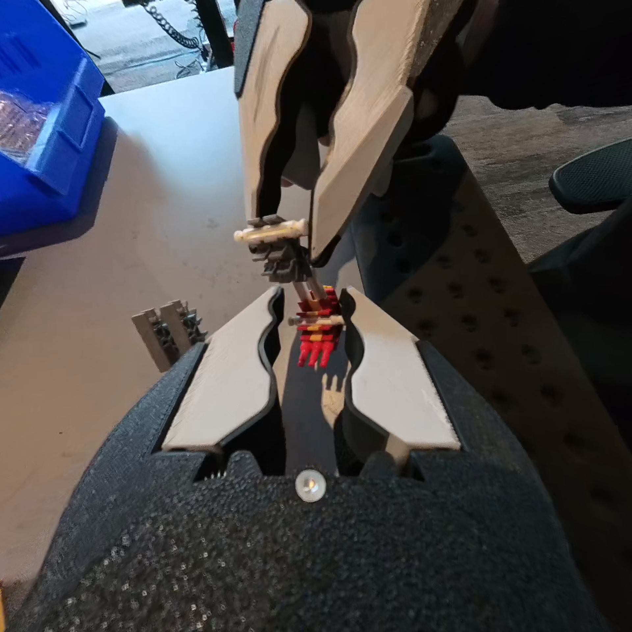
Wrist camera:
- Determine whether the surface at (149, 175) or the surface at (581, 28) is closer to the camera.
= surface at (581, 28)
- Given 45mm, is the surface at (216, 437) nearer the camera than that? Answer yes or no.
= no
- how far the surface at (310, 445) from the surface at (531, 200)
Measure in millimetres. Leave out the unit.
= 1385
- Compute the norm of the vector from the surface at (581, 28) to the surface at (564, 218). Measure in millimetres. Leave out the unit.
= 1168
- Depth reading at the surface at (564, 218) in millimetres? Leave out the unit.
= 1024
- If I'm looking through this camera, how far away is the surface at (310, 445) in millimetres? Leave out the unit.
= 153
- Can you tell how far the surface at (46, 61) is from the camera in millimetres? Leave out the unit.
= 294
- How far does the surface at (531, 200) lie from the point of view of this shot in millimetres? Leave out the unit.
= 1077
